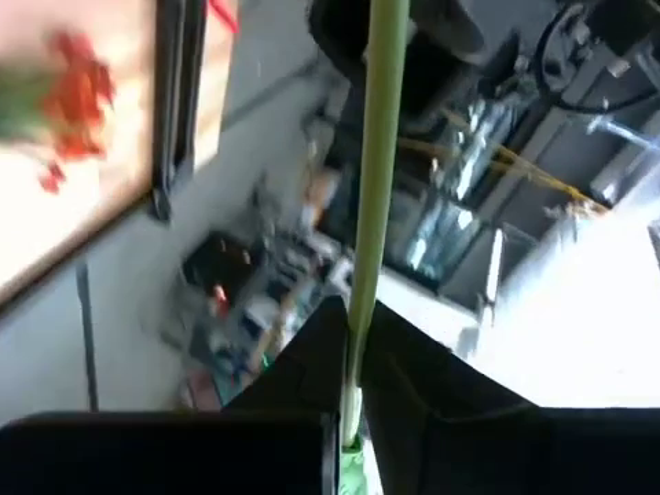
quick q: the surface at (x=0, y=48) under 2 feet from the cam? Answer yes or no. Yes
Quick one: depth of the surface at (x=355, y=132) in feet? Use a full sentence. The camera sees the surface at (x=355, y=132) at a depth of 16.2 feet.
does the surface at (x=101, y=398) sit closer to the lens than the surface at (x=451, y=191) does
Answer yes or no. Yes
